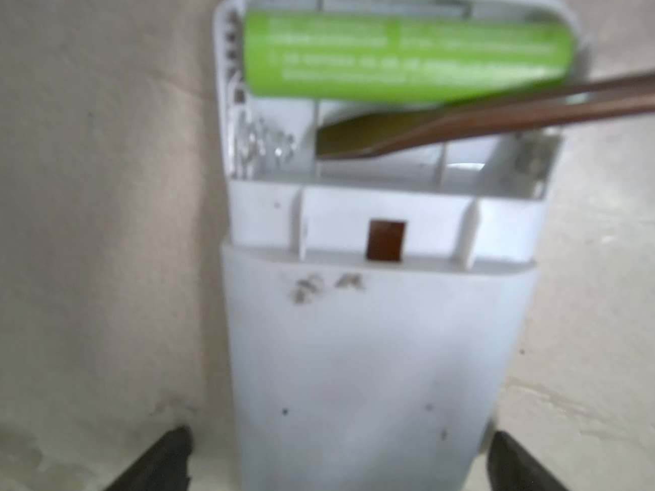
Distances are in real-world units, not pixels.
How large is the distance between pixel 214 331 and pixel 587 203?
83 millimetres

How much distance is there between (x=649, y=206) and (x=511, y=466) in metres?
0.062

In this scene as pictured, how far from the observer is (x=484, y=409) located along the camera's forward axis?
64 millimetres

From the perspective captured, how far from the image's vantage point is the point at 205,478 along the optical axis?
10.4 cm

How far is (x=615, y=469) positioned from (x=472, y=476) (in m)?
0.043

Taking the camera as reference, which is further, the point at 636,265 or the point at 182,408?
the point at 182,408

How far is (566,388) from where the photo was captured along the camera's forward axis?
0.086 metres

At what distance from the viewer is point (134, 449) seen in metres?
0.099

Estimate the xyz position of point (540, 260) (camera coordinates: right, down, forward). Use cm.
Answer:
(4.5, 0.3, 7.0)

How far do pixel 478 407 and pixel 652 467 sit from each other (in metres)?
0.085

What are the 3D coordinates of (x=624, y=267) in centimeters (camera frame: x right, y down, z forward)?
(6.4, 0.5, 7.1)

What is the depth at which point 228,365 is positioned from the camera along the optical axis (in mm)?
85

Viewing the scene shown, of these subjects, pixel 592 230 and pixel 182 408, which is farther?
pixel 182 408

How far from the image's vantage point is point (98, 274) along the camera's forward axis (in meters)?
0.075

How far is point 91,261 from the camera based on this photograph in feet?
0.242

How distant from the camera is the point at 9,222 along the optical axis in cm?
7.0
